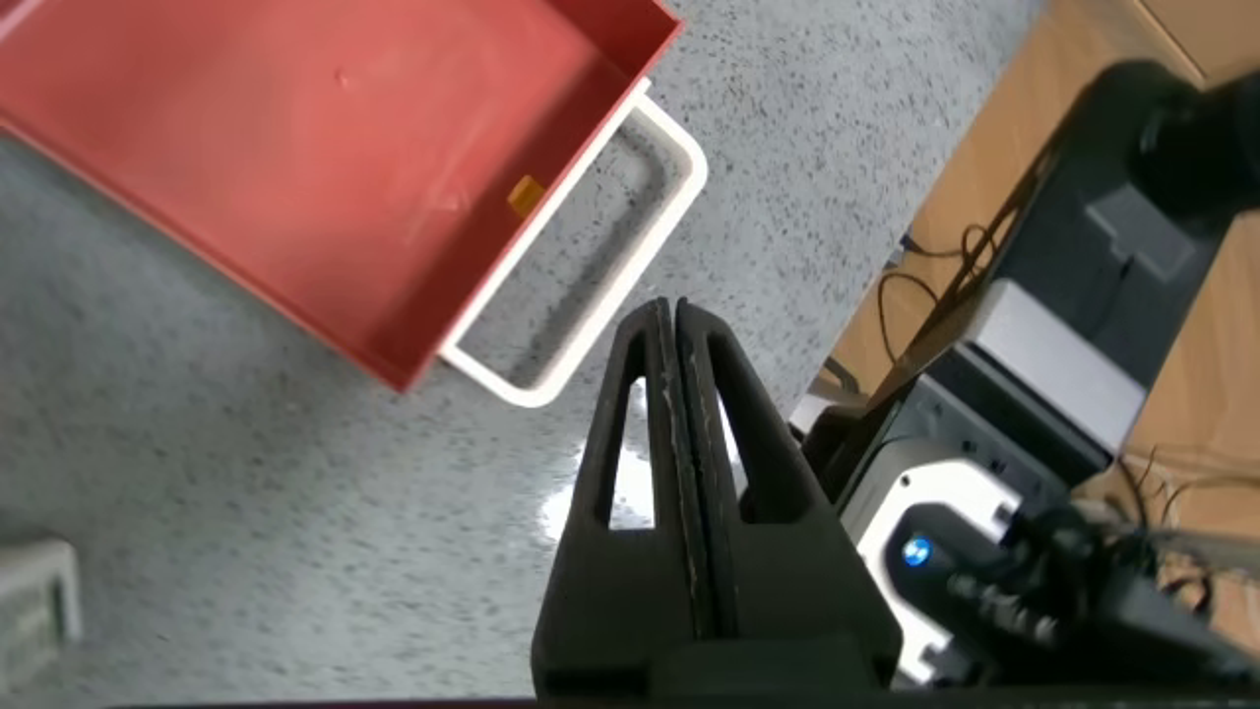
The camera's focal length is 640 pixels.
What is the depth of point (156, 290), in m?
0.26
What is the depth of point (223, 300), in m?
0.27
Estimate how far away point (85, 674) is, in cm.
25.3
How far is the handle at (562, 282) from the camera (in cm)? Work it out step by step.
Actual size ≈ 14.8 cm
Edges: (486, 386), (678, 127)
Size in the image = √((678 - 486)² + (386 - 127)²) = 322 px
Depth = focal length · actual size / size in the image = 640 · 14.8 / 322 = 29.4 cm
